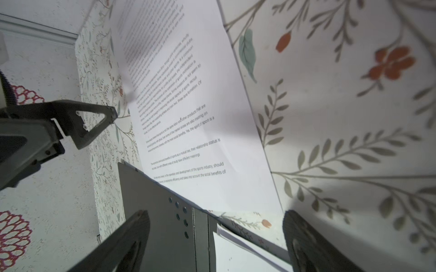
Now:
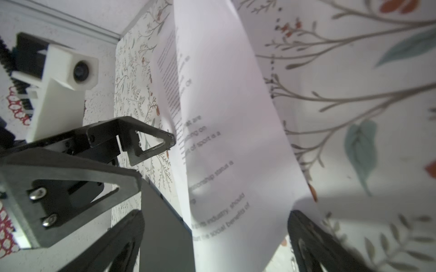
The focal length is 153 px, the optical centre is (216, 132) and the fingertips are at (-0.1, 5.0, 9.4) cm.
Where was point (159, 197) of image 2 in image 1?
[135, 171]
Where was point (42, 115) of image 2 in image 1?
out of view
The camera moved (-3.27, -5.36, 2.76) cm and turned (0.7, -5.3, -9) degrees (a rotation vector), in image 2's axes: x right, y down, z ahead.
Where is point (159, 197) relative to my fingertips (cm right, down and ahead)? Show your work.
In image 1: (135, 171)
Lens distortion: small
With the camera's turn undone = (135, 171) rotated by (-0.7, 5.3, 9) degrees = (147, 160)
Disparity in y = 160 - 197 = -37 px
Pixels from centre = 160 - 132 = 28 px
Depth = (focal length × move down - pixels from centre × move ahead) / disparity = (153 × (-5.36) - 28 × 2.76) / (-37) = (-820.08 - 77.28) / (-37) = -897.36 / (-37) = 24.3 cm
Right of the camera ≈ -9.1 cm
Down from the camera ≈ 9.7 cm
From the fingertips = (right, down, depth) - fingertips = (-9.1, 9.7, 24.3) - (-0.1, 5.0, 9.4) = (-9.0, 4.7, 14.9) cm
Between the fingers? no
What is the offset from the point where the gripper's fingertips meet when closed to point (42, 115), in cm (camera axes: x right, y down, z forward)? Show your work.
In image 1: out of view, so can't triangulate
Depth by eye ≈ 13.3 cm
Right of the camera ≈ -15.3 cm
Down from the camera ≈ -1.4 cm
From the fingertips = (right, down, depth) - fingertips = (-15.3, -1.4, 13.3) - (-0.1, 5.0, 9.4) = (-15.2, -6.4, 3.9) cm
Between the fingers? no
